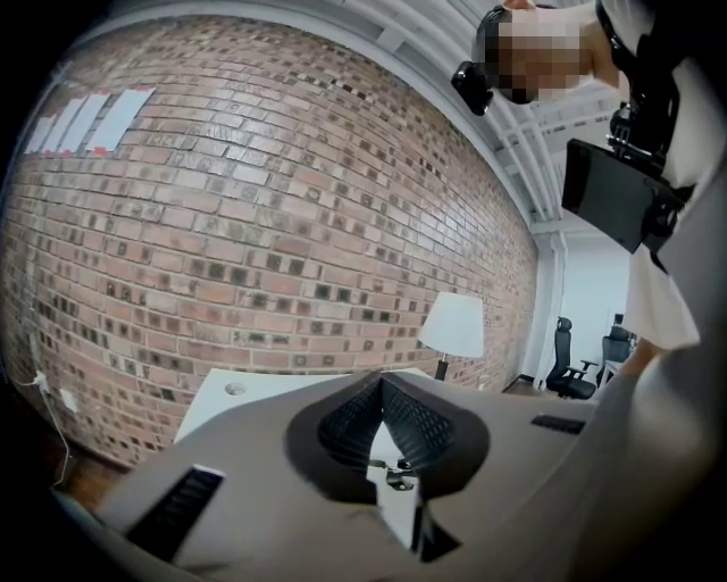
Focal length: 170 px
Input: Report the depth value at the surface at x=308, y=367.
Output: 0.525 meters
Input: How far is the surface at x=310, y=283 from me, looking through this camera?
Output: 0.519 meters
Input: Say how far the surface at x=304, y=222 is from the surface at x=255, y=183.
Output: 0.195 meters
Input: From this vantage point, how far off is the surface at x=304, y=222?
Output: 0.495 meters
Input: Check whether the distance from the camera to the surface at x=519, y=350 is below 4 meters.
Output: yes
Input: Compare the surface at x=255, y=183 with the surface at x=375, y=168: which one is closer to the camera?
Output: the surface at x=255, y=183
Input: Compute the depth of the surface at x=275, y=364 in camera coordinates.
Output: 0.471 meters
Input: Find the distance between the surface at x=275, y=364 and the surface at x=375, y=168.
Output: 0.789 meters
